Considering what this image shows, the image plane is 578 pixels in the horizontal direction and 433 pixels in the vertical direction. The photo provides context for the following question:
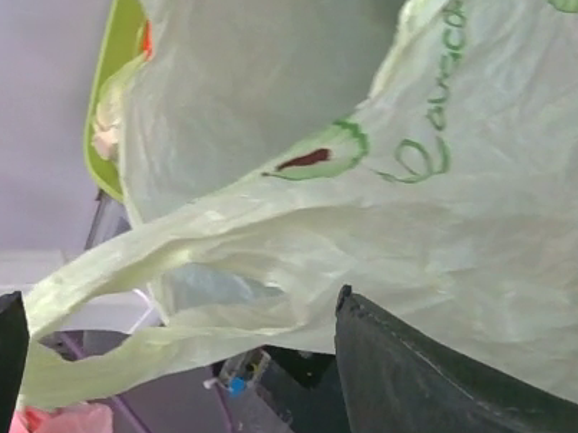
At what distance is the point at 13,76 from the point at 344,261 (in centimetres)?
59.1

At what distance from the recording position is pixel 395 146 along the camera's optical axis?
226 millimetres

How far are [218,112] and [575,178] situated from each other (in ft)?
0.54

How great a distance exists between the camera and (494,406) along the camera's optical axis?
0.285ft

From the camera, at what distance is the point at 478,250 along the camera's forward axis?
0.24m

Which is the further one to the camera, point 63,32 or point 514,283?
point 63,32

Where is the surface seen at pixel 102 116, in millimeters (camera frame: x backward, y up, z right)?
(-648, 107, -200)

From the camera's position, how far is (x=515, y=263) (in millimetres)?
247

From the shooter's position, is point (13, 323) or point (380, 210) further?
point (380, 210)

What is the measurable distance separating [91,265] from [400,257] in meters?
0.10

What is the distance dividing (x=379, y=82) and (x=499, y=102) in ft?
0.18

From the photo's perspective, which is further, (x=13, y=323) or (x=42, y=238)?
(x=42, y=238)

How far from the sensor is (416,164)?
0.23 m

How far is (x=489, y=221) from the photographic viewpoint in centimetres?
24.0

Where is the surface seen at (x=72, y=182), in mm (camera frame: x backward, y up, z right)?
(-784, 45, -284)

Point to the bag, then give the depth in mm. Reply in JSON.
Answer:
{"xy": [511, 165], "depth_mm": 252}

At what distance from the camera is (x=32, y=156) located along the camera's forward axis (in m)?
0.73

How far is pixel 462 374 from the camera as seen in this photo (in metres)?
0.10
